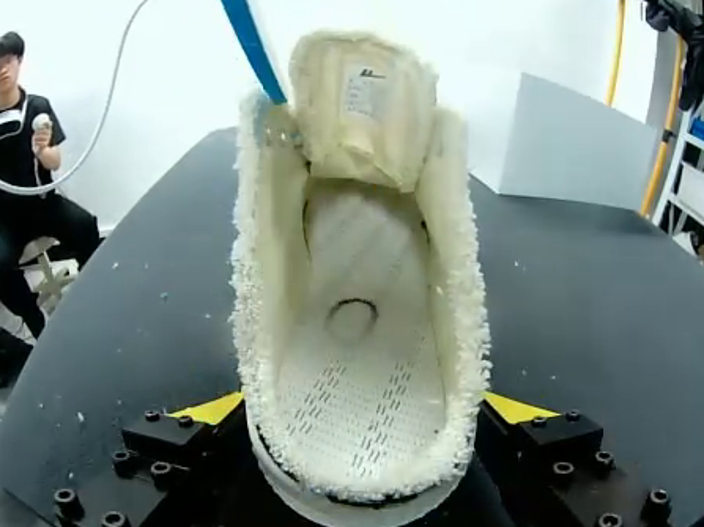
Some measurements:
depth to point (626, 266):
22.9 cm
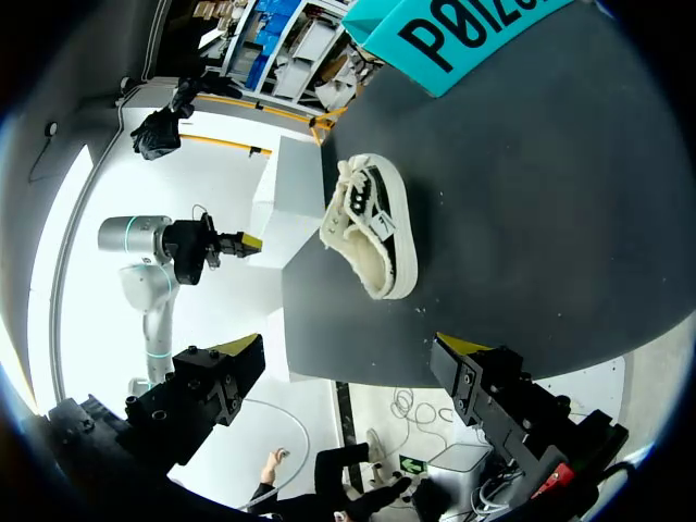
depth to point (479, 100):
22.5 cm
